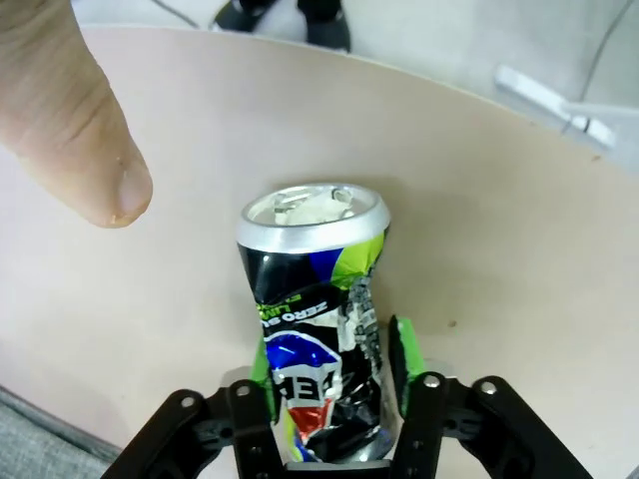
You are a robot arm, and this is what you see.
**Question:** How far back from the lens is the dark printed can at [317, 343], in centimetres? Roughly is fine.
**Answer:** Approx. 10 cm

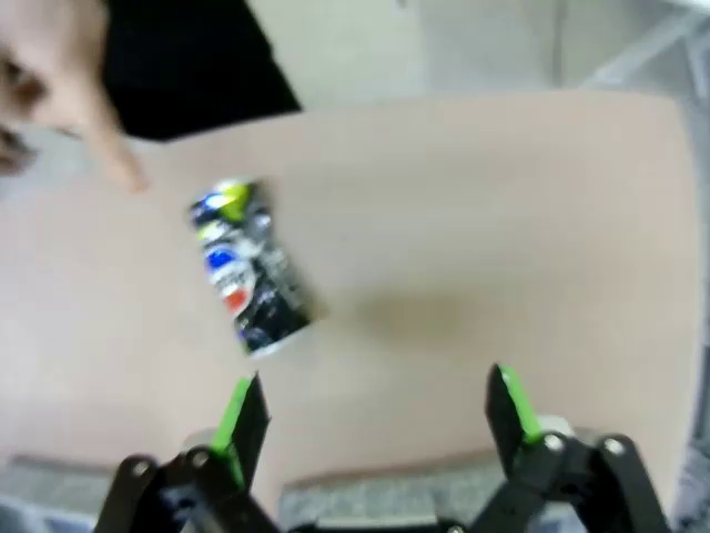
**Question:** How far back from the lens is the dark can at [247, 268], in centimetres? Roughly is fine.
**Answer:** Approx. 25 cm

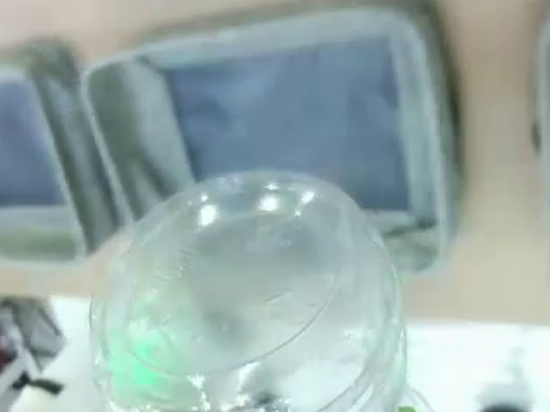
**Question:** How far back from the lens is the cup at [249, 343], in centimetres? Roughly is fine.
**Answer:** Approx. 9 cm

